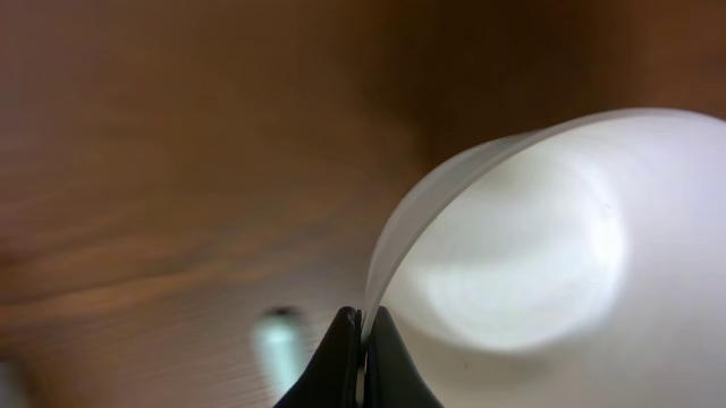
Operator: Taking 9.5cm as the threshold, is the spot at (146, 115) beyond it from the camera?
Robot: yes
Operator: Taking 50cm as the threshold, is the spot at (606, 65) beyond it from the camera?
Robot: no
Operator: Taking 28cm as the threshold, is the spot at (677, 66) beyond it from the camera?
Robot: no
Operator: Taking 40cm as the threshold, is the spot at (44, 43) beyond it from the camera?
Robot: no
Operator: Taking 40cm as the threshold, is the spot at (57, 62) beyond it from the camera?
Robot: no
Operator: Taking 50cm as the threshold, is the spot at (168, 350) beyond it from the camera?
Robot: no
